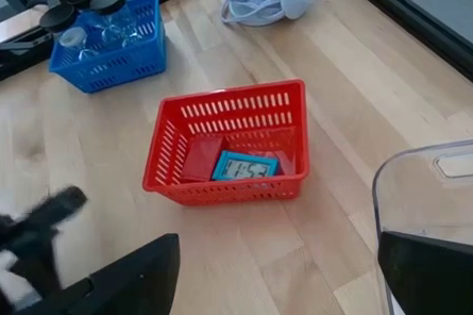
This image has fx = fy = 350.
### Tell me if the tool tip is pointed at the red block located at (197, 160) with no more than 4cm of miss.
no

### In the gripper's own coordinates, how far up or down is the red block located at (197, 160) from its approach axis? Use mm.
down: 46mm

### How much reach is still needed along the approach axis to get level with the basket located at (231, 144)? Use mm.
285mm

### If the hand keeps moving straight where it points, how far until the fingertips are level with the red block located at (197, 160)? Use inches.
10.4in

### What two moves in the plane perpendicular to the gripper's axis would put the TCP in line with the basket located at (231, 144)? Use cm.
left: 3.4cm; down: 3.3cm

